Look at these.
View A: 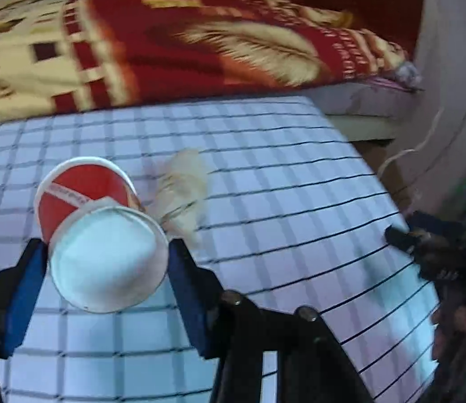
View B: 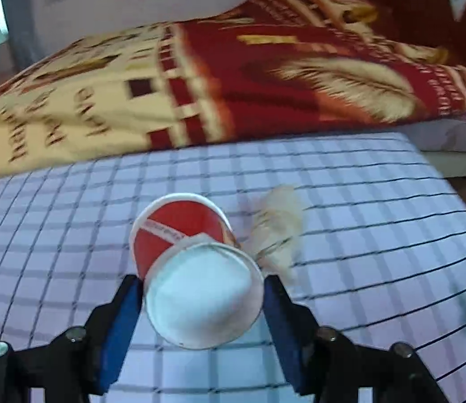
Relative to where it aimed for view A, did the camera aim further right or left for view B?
Left.
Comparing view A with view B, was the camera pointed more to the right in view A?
Yes.
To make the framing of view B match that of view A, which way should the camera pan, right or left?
Right.
